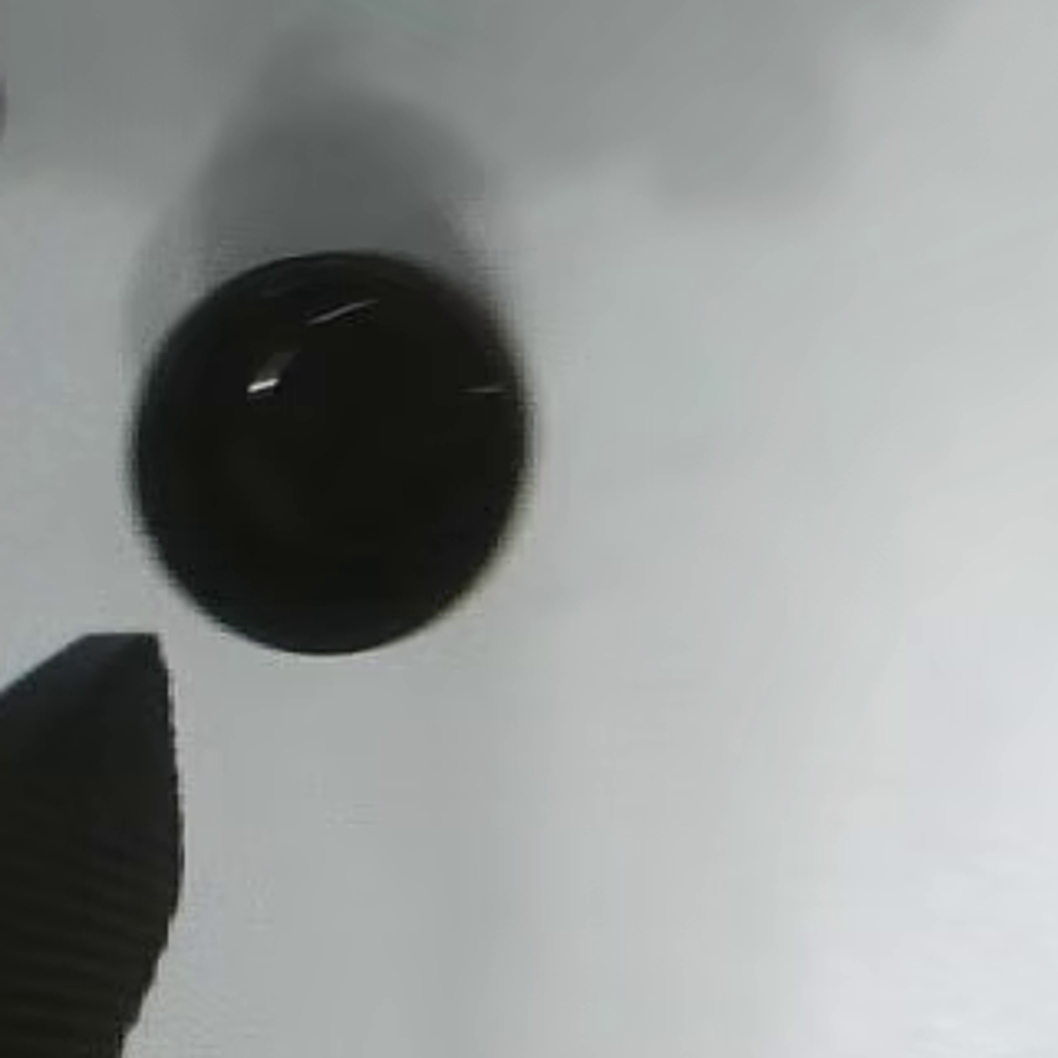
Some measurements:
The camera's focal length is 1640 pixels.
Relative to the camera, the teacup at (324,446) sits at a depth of 10 in.
